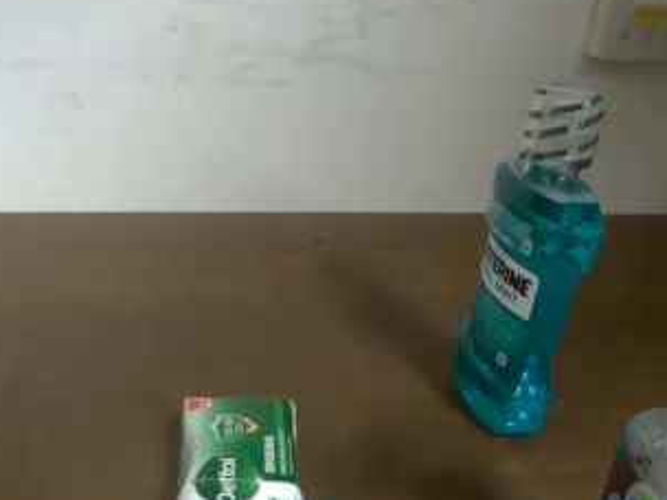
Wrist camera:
Between pixel [472, 441] and pixel [75, 286], how far is it? Give it in millimeters. Tell me briefly.
Best guess: 290 mm.
How far does pixel [400, 441] sit from pixel [240, 1]? Give it in millimeters. Tell me briefly.
Straight line: 361 mm.
From this vantage point, how far off is pixel [622, 183]? Give it in millimeters. Tell me briefly.
Depth: 692 mm.
In this picture, how far from the camera is pixel [472, 441]? Give it in millimeters. Tell me briefly.
Somewhere near 380 mm.
Estimate the camera's range to pixel [556, 5]. Give it in millimeters. Tell me briefly.
606 mm.
Are the camera and pixel [49, 106] separated by more than 1000 mm?
No
How much distance separates the camera from pixel [240, 1]? Give it in millimeters. Answer in a sentence.
I'd estimate 556 mm.
